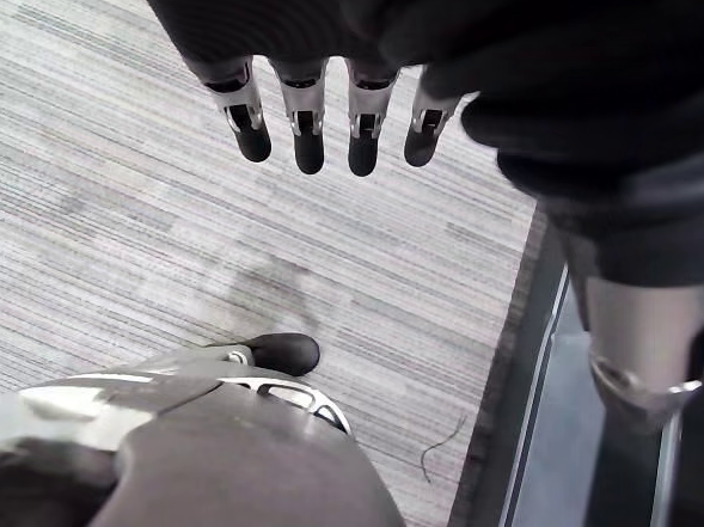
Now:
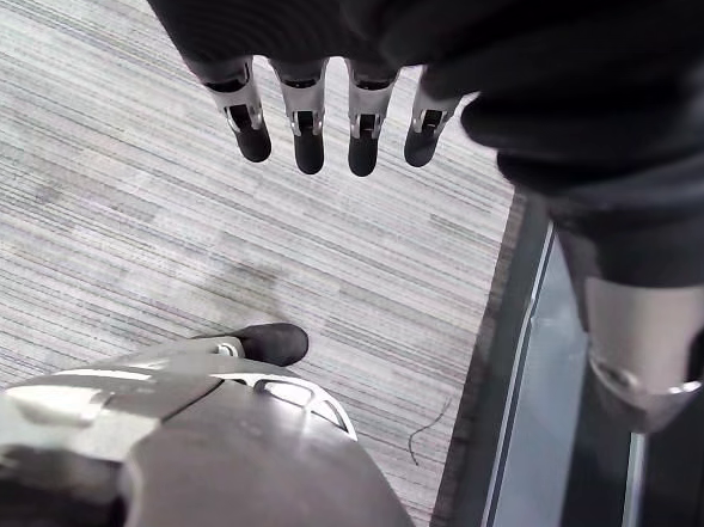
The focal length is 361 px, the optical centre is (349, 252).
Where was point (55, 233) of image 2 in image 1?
[78, 242]
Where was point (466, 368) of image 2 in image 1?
[483, 384]
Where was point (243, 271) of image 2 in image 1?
[256, 280]
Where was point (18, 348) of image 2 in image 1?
[42, 352]
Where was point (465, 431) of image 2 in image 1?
[481, 450]
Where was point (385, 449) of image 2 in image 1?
[395, 465]
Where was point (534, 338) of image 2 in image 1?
[555, 356]
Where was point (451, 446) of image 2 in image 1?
[465, 464]
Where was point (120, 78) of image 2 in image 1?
[140, 91]
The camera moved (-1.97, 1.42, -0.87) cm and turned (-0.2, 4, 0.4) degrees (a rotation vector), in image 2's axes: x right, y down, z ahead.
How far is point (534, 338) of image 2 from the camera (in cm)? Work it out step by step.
Match in image 1: (555, 356)
Lens distortion: small
With the camera's turn undone = (555, 356) rotated by (0.2, -4, -0.4) degrees = (523, 350)
Disparity in y = 350 - 338 = 12 px
Pixels from centre = 350 - 252 = 98 px
Depth = (focal length * move down - pixels from centre * move ahead) / disparity = (361 * 1.42 - 98 * (-0.87)) / 12 = (512.62 - (-85.26)) / 12 = 597.88 / 12 = 49.8 cm
